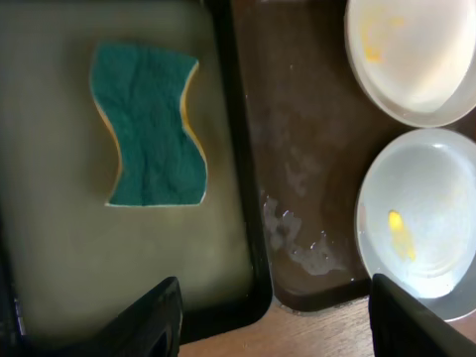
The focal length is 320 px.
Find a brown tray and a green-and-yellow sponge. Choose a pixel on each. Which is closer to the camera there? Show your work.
Brown tray: at (321, 132), depth ≈ 30.2 cm
Green-and-yellow sponge: at (141, 74), depth ≈ 22.6 cm
Comparison: 22.6 < 30.2
Answer: green-and-yellow sponge
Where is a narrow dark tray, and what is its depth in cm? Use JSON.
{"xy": [224, 317], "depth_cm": 26.2}
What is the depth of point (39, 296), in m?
0.232
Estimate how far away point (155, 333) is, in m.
0.074
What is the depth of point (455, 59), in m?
0.340
